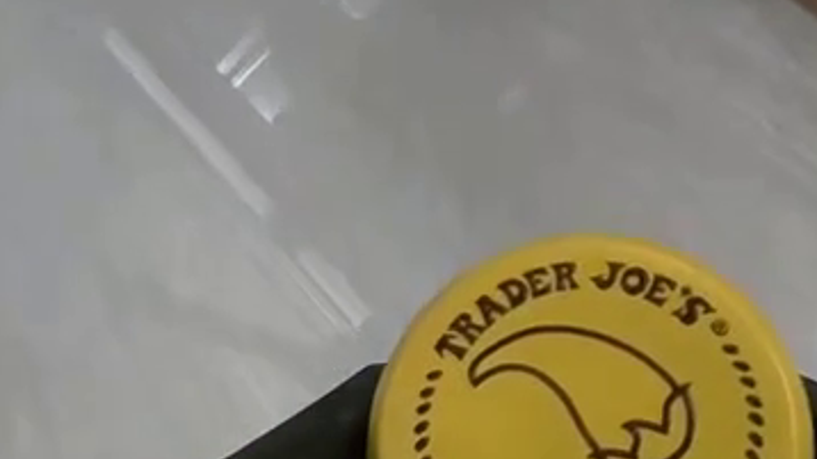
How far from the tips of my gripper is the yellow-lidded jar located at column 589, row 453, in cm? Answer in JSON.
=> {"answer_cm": 3.2}
